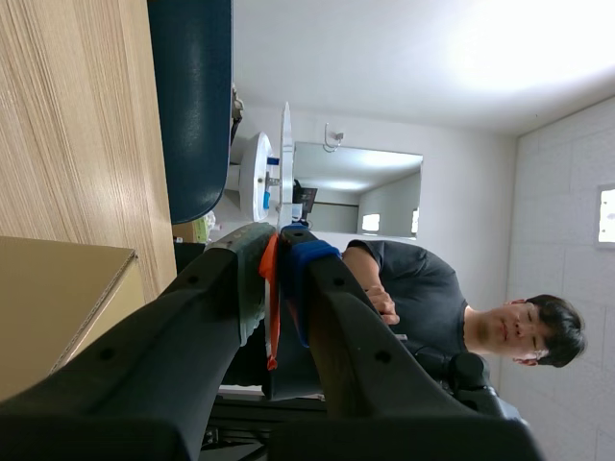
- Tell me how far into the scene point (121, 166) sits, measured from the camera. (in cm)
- 37.6cm from the camera.
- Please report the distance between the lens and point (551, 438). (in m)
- It's roughly 2.106m from the lens.
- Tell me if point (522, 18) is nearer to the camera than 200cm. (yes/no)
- Yes.
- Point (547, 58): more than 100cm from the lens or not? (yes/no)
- Yes.
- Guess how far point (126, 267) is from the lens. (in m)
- About 0.173m.
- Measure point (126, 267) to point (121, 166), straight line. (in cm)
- That's roughly 24.3cm.
